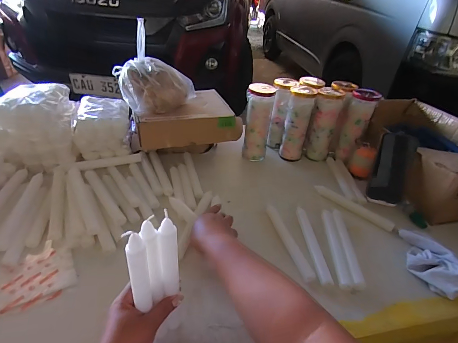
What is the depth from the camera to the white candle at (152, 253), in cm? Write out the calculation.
Edge pixels: (145, 220), (161, 299)
Physical size across the line of sight ~ 9.9 cm
Apparent size = sqrt((161 - 145)**2 + (299 - 220)**2) = 81 px
Focal length ~ 290 px
Distance from the camera = focal length * physical size / apparent size = 290 * 9.9 / 81 = 35.4 cm
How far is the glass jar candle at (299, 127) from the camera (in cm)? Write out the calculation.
Edge pixels: (305, 85), (286, 160)
Physical size across the line of sight ~ 22.1 cm
Apparent size = sqrt((305 - 286)**2 + (160 - 85)**2) = 77 px
Distance from the camera = focal length * physical size / apparent size = 290 * 22.1 / 77 = 83.2 cm
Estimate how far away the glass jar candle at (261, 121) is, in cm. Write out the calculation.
Edge pixels: (263, 83), (250, 160)
Physical size across the line of sight ~ 22.3 cm
Apparent size = sqrt((263 - 250)**2 + (160 - 83)**2) = 78 px
Distance from the camera = focal length * physical size / apparent size = 290 * 22.3 / 78 = 82.9 cm
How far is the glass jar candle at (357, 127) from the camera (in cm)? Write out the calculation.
Edge pixels: (370, 89), (335, 158)
Physical size across the line of sight ~ 22.0 cm
Apparent size = sqrt((370 - 335)**2 + (158 - 89)**2) = 77 px
Distance from the camera = focal length * physical size / apparent size = 290 * 22.0 / 77 = 82.9 cm
